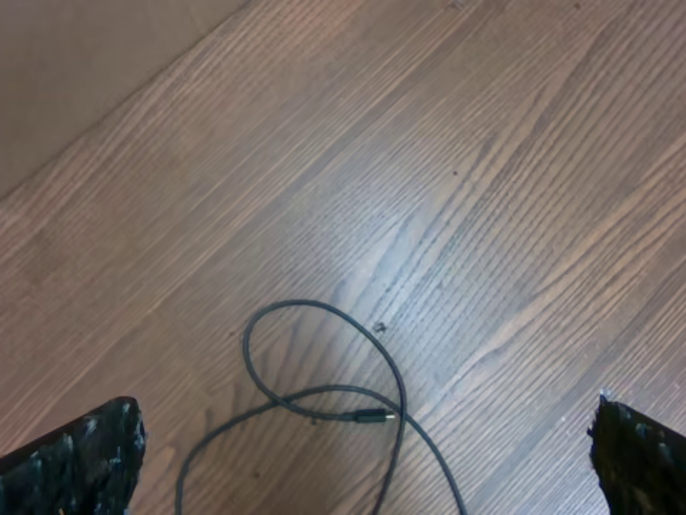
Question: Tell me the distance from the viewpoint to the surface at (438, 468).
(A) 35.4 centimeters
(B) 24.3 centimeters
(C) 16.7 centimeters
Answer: (A)

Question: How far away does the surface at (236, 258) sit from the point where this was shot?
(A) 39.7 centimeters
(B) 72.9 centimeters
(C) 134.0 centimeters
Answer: (A)

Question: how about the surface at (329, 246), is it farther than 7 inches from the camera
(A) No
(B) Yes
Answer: (B)

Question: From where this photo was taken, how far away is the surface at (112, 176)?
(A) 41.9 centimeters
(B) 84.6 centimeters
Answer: (A)

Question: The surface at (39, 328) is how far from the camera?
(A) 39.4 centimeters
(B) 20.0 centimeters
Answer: (A)

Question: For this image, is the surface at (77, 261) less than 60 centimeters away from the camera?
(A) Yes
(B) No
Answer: (A)

